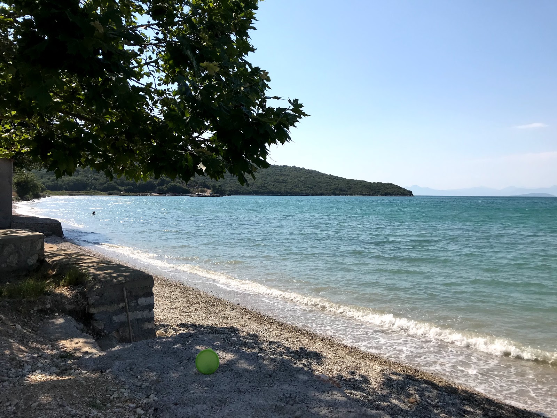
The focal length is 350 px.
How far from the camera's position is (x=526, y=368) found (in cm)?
665

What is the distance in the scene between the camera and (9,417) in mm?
2777

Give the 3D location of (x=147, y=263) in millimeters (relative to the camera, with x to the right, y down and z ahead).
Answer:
(-6046, 2491, 15992)

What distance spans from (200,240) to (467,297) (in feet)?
54.5

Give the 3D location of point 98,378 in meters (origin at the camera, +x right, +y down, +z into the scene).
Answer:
(-1.92, 1.81, 3.72)

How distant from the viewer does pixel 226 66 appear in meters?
4.46

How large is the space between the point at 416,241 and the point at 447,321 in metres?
15.8

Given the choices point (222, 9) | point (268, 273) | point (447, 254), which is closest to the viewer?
point (222, 9)

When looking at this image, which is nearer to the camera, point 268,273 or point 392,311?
point 392,311

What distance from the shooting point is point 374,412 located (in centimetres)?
394

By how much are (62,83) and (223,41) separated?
2.21 metres

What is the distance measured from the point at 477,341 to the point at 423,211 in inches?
2228

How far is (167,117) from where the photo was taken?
427 centimetres

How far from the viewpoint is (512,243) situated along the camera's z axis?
23.4m

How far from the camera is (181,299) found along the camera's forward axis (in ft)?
31.8

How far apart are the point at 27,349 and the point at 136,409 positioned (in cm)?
183

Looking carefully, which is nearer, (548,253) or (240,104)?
(240,104)

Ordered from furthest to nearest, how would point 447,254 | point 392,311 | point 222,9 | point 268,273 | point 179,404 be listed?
point 447,254
point 268,273
point 392,311
point 222,9
point 179,404

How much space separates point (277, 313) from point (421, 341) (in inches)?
141

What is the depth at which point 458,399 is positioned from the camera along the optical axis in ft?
16.9

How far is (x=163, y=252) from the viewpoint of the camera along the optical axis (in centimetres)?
1923

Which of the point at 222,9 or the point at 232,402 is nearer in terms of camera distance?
the point at 232,402

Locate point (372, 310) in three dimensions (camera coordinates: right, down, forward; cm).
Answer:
(263, 284, 973)
